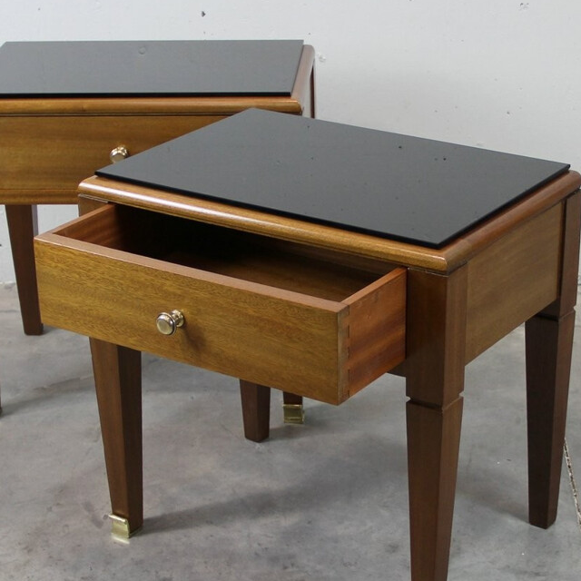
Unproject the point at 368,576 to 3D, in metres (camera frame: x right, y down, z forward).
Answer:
(0.11, 0.40, 1.75)

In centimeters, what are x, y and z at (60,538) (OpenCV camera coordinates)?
(-34, 37, 185)

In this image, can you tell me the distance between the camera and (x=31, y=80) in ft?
6.69

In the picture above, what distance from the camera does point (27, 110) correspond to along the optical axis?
195 centimetres

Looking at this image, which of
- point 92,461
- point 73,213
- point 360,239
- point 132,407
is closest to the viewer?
point 360,239

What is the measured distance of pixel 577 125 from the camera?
2.65 metres

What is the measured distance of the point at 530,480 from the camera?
72.4 inches

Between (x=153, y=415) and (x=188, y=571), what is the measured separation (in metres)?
0.49

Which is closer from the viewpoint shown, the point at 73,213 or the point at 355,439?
the point at 355,439

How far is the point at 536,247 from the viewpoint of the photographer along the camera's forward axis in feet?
5.18

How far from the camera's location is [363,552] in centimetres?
181

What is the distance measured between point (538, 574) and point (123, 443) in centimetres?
61

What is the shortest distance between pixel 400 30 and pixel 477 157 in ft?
3.30

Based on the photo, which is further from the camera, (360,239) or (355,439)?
(355,439)

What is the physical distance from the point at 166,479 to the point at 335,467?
0.90ft

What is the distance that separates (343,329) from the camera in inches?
51.7

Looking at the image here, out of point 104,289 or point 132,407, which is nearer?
point 104,289

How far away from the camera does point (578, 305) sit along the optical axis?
266 cm

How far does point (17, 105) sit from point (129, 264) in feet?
1.99

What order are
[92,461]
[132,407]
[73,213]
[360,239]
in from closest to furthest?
1. [360,239]
2. [132,407]
3. [92,461]
4. [73,213]

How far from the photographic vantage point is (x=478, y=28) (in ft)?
8.50

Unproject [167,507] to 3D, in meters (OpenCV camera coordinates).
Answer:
(-0.19, 0.34, 1.93)

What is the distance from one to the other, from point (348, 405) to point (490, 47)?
85 cm
